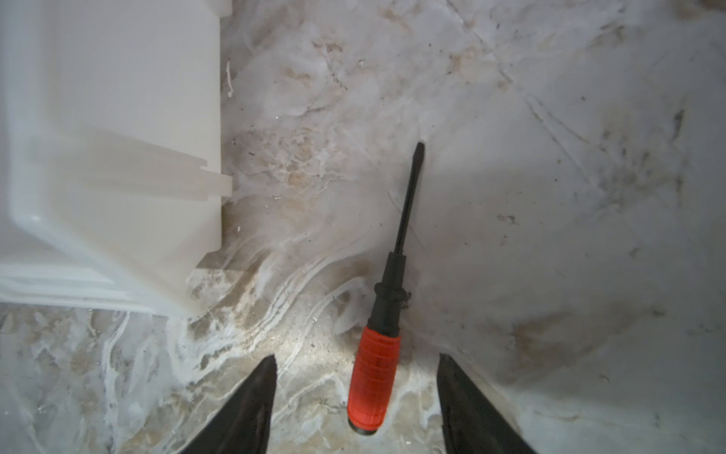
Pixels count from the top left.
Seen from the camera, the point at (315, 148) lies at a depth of 5.2 inches.
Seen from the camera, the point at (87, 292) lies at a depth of 4.4 inches.
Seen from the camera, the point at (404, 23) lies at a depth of 4.8 inches.
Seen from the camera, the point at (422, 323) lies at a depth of 4.8 inches.
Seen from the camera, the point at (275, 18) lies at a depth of 5.3 inches.
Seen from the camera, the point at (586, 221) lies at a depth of 4.3 inches.
